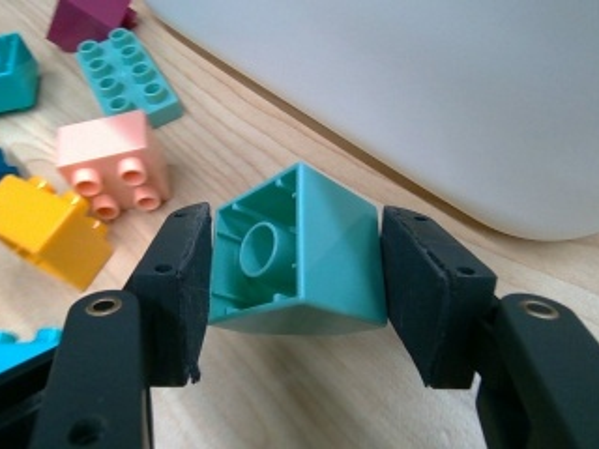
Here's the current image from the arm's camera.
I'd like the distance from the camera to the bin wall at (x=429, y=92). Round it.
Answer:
The camera sees the bin wall at (x=429, y=92) at a depth of 12 centimeters.
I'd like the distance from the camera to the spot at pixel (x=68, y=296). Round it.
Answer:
The camera sees the spot at pixel (x=68, y=296) at a depth of 14 centimeters.
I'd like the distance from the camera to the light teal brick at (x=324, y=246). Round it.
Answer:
The camera sees the light teal brick at (x=324, y=246) at a depth of 9 centimeters.
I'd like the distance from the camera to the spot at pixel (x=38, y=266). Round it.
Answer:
The camera sees the spot at pixel (x=38, y=266) at a depth of 14 centimeters.
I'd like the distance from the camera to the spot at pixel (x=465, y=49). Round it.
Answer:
The camera sees the spot at pixel (x=465, y=49) at a depth of 10 centimeters.
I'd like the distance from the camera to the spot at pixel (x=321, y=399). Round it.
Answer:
The camera sees the spot at pixel (x=321, y=399) at a depth of 12 centimeters.
